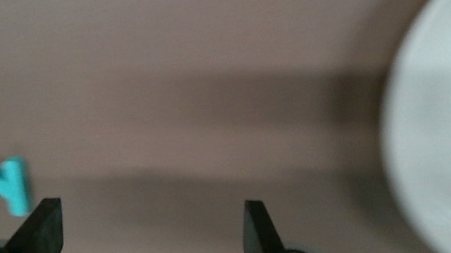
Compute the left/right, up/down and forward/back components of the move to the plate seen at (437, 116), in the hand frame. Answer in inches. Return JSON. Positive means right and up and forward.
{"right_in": 5.9, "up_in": 1.3, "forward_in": 1.7}
